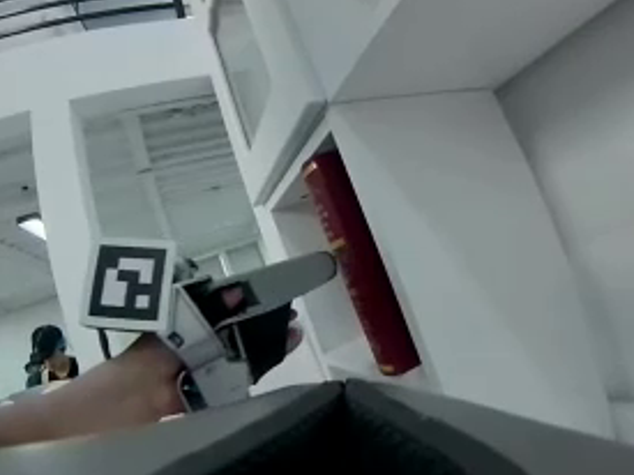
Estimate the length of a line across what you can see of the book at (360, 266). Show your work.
Physical size: about 22.4 cm
Edge pixels: (316, 152), (402, 373)
Apparent size = sqrt((402 - 316)^2 + (373 - 152)^2) = 237 px
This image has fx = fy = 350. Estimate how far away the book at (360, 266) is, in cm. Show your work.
Distance from the camera = focal length * physical size / apparent size = 350 * 22.4 / 237 = 33.1 cm
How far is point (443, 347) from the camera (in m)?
0.268
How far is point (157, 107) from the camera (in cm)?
187.2
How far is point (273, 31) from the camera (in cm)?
30.8
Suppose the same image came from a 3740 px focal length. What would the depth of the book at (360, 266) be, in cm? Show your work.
Distance from the camera = focal length * physical size / apparent size = 3740 * 22.4 / 237 = 353.5 cm
